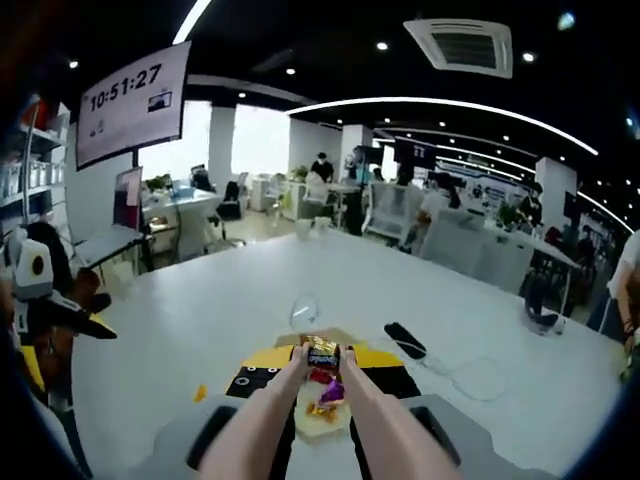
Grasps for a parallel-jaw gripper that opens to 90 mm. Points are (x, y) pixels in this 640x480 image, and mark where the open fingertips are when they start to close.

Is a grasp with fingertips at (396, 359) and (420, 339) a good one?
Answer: Yes

